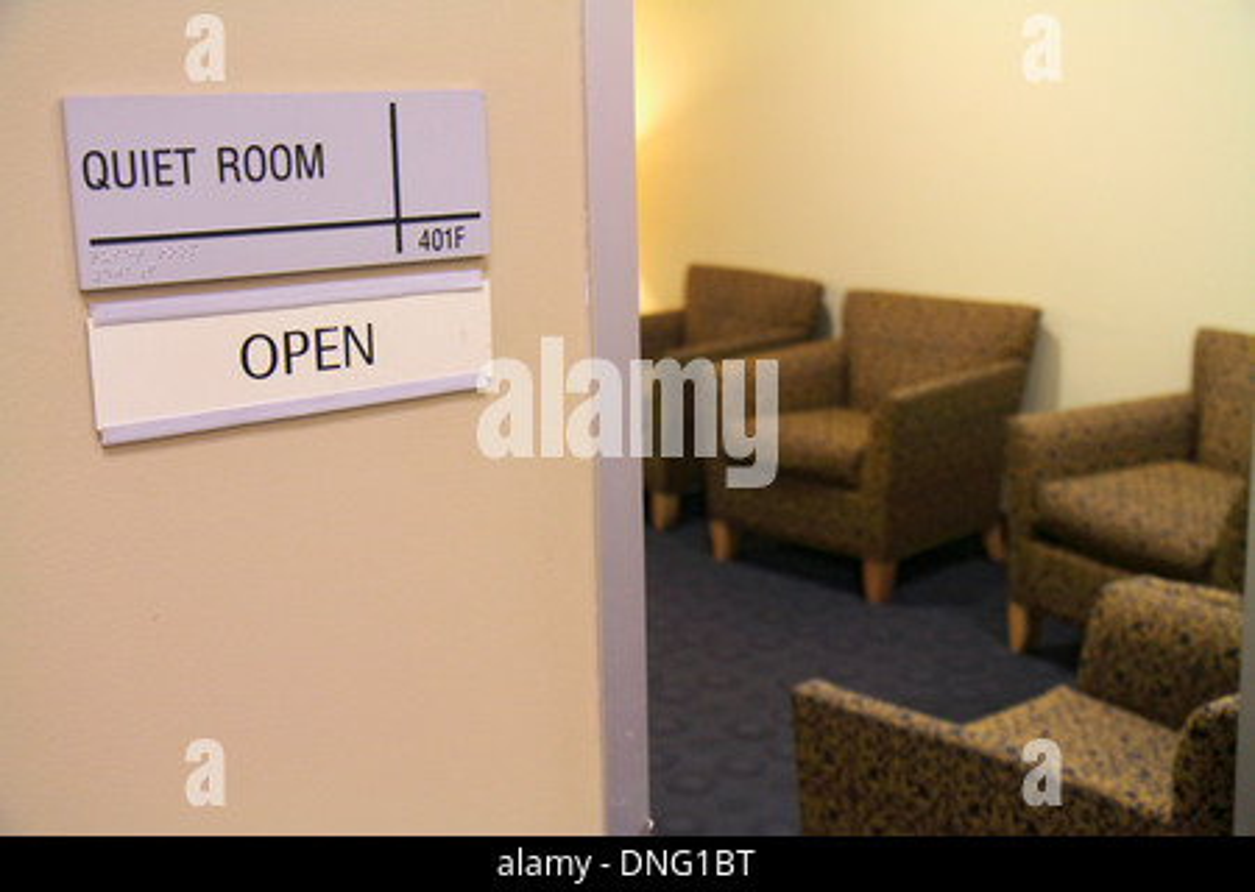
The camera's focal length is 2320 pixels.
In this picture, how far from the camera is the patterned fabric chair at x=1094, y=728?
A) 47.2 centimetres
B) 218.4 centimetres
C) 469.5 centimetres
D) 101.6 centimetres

C) 469.5 centimetres

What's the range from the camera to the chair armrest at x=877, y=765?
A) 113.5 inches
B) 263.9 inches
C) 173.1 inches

C) 173.1 inches

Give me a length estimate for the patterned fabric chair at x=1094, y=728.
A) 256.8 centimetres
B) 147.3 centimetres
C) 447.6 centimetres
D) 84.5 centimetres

D) 84.5 centimetres

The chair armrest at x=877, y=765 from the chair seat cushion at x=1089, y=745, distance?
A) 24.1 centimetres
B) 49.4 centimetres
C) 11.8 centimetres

B) 49.4 centimetres

